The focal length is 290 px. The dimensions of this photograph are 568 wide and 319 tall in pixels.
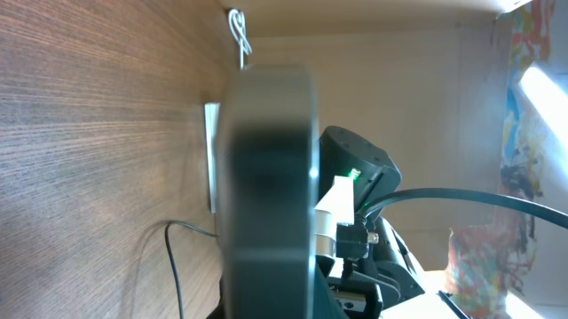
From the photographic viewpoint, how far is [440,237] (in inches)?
37.58

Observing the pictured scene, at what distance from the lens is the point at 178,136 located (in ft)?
1.315

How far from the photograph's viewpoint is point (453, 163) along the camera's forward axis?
906 millimetres

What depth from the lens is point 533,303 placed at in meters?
2.580

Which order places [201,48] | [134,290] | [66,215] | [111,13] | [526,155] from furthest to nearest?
1. [526,155]
2. [201,48]
3. [134,290]
4. [111,13]
5. [66,215]

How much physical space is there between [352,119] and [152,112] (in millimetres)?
670

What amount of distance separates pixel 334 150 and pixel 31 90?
20.6cm

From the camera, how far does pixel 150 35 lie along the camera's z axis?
0.330 m

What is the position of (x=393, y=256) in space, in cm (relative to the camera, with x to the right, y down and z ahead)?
(9.3, 8.3, 24.6)

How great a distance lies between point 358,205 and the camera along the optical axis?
0.220 meters

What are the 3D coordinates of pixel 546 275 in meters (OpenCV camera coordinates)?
(2.324, 1.022, 2.533)

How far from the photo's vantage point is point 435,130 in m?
0.889

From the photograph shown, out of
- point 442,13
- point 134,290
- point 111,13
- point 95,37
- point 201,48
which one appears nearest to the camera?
point 95,37

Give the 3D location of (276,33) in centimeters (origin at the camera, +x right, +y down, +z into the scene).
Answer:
(-2.4, -36.6, 82.4)

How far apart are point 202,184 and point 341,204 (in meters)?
0.394

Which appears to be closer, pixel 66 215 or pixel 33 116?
pixel 33 116

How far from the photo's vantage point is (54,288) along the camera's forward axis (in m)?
0.200

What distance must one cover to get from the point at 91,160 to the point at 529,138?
3065 mm

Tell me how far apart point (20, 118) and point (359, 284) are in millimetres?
238

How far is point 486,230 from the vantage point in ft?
8.280

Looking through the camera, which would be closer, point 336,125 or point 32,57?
point 32,57

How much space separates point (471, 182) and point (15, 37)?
42.25 inches
